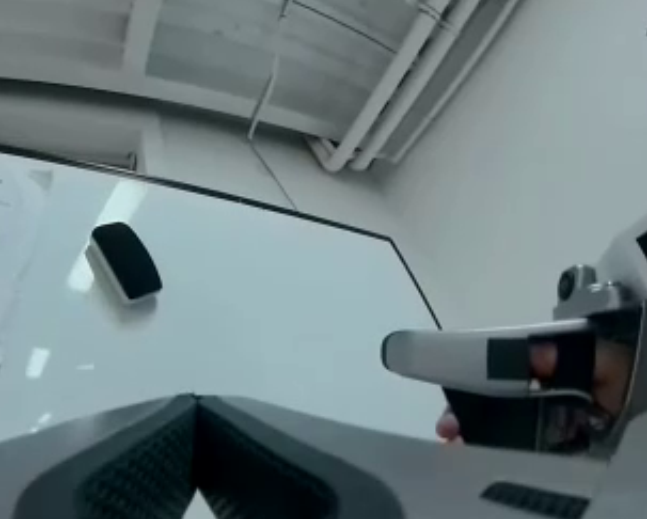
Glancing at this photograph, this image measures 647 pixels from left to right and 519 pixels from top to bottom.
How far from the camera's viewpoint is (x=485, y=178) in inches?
69.51

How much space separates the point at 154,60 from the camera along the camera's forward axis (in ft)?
4.17

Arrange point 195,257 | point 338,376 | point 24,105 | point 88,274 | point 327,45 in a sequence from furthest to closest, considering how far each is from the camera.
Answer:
point 327,45 → point 24,105 → point 338,376 → point 195,257 → point 88,274

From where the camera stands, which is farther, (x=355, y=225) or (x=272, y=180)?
(x=355, y=225)

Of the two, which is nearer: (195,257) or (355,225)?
(195,257)

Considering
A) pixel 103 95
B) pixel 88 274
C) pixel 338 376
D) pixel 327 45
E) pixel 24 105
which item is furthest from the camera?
pixel 327 45

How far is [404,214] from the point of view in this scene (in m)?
2.12

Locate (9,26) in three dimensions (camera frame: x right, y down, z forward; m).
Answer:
(-1.254, -1.063, 0.747)

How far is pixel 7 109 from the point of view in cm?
82.2

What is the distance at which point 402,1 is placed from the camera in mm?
1632

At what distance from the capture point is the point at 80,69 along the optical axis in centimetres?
96.6

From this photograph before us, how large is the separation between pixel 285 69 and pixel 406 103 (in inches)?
27.25

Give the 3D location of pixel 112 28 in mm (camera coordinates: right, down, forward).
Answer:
(-866, -1080, 1041)

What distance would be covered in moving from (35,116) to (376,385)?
157.2 cm

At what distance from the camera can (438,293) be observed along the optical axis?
1.81 metres

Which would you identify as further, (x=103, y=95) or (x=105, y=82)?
(x=103, y=95)

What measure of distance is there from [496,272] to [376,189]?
3.004 ft

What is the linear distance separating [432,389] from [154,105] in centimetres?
168.8

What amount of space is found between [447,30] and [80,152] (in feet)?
6.31

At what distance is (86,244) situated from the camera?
338 millimetres

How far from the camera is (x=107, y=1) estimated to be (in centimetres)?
94.1

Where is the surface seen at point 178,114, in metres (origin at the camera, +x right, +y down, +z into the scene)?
(-0.721, -0.785, 1.488)

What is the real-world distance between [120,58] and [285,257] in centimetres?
135.0
